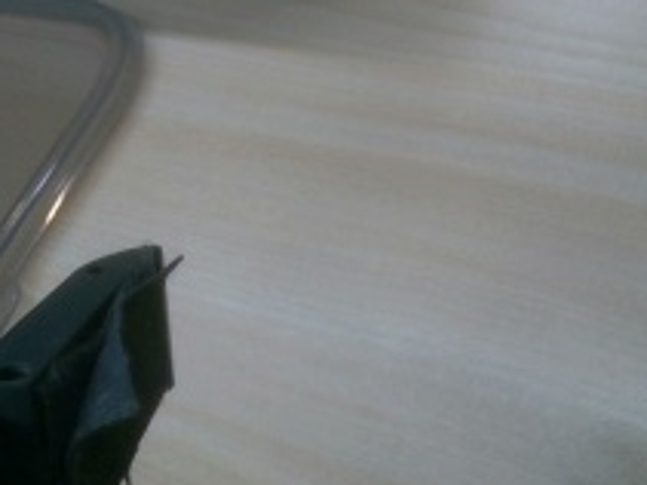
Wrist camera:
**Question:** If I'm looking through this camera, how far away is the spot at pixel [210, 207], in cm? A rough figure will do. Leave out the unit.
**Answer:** 18

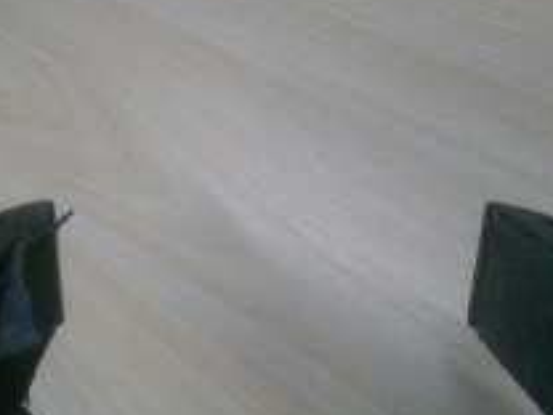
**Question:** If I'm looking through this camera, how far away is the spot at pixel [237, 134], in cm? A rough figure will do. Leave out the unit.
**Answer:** 16

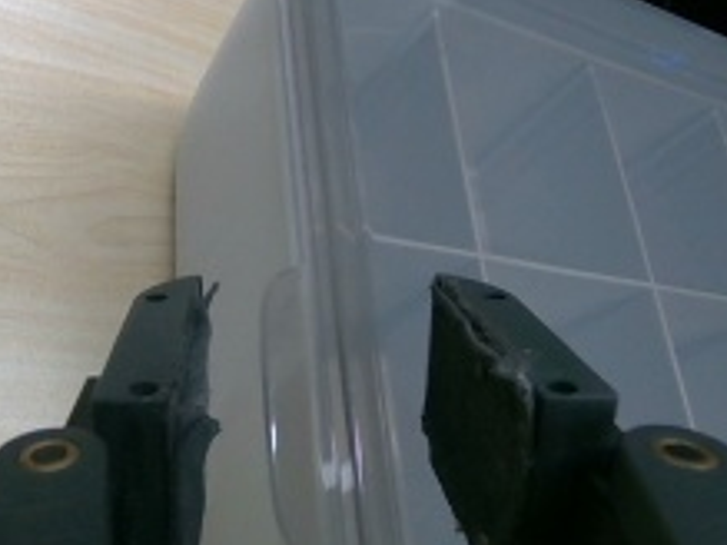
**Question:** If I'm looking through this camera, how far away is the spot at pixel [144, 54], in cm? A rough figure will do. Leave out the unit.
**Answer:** 21

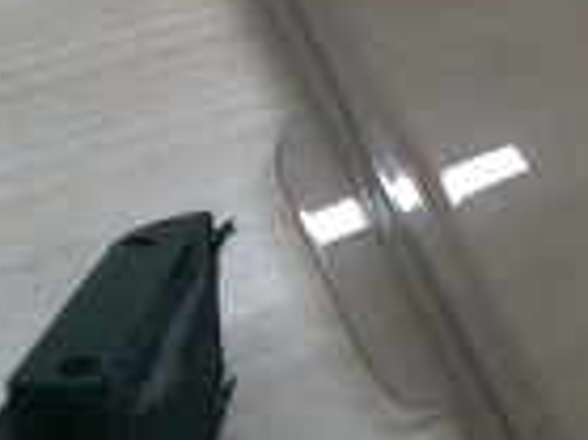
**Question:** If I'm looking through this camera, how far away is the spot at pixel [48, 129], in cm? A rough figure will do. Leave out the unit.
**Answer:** 16

